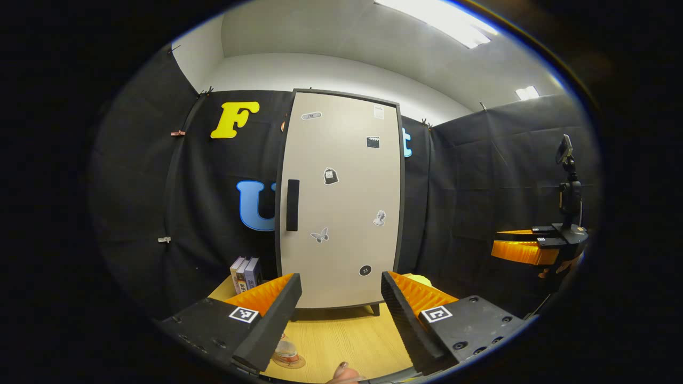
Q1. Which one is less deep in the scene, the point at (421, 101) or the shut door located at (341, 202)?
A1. shut door located at (341, 202)

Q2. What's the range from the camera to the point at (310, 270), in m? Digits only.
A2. 0.477

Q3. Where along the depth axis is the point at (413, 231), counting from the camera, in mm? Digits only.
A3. 1187

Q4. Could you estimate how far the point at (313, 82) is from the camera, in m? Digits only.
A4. 1.091

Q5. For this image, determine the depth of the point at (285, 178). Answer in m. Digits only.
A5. 0.466

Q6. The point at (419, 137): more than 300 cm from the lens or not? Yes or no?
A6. no

